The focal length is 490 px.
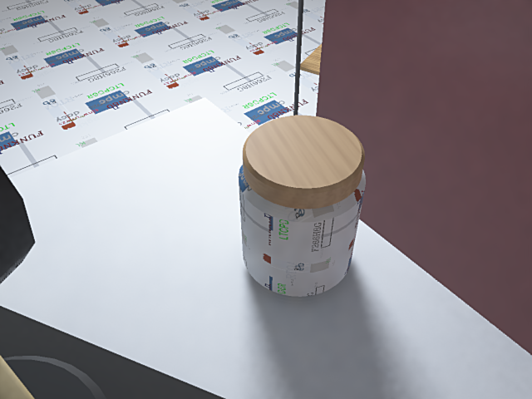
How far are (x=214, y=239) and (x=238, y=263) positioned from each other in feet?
0.092

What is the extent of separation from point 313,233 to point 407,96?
28.1 cm

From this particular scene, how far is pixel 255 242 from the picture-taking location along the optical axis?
0.287 metres

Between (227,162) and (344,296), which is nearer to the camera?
(344,296)

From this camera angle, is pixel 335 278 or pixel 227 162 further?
pixel 227 162

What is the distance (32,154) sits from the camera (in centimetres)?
142.3

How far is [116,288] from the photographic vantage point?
31.7 cm

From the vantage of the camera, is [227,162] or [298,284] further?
[227,162]

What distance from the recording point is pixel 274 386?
271mm

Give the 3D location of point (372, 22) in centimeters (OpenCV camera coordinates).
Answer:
(10.5, -17.4, 48.4)

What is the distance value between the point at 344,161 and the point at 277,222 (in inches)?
1.91

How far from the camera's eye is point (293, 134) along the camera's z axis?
0.915 ft

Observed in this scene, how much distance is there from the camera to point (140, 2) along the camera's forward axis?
85.33 inches

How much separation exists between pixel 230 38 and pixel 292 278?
1.776m

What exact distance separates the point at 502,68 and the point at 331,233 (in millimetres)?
237

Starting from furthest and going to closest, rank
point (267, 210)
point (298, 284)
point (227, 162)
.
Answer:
point (227, 162) > point (298, 284) > point (267, 210)

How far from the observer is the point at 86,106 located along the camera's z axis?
1594 millimetres

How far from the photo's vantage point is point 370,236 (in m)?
0.349

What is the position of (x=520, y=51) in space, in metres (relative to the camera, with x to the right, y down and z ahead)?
(0.197, -0.114, 0.379)

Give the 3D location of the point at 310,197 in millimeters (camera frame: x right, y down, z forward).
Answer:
(23, -1, 249)

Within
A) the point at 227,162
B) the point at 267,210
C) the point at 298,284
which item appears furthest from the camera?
the point at 227,162

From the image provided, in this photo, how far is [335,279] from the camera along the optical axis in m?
0.306

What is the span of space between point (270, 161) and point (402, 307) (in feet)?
0.423
